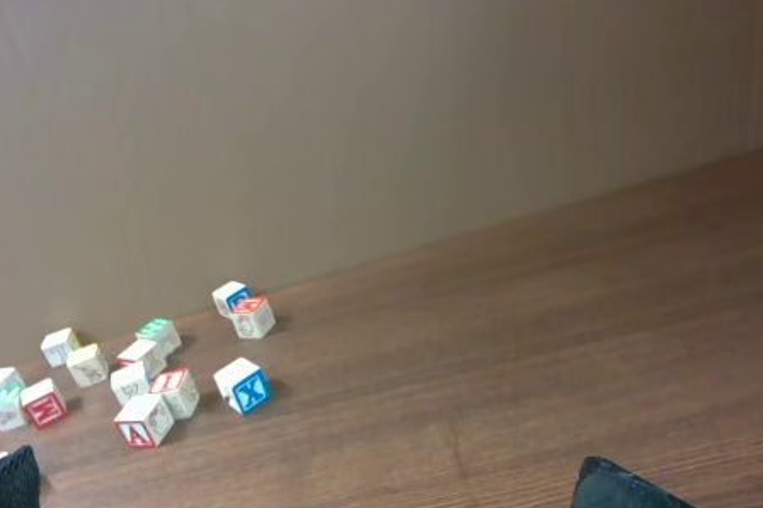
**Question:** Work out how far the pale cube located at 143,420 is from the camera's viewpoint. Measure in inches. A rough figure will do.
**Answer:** Approximately 17 inches.

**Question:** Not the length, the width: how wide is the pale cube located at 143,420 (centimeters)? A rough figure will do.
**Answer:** Probably around 4 centimeters.

